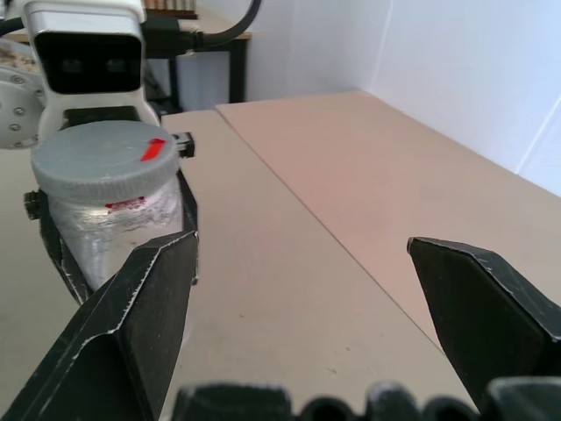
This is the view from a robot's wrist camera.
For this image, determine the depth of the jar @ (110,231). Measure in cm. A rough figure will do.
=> 12
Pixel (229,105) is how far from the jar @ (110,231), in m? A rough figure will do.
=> 0.65
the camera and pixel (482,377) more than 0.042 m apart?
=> yes
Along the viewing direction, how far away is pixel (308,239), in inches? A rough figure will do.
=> 16
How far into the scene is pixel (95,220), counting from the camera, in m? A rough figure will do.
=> 0.12
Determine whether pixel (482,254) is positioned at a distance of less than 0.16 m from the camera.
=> yes
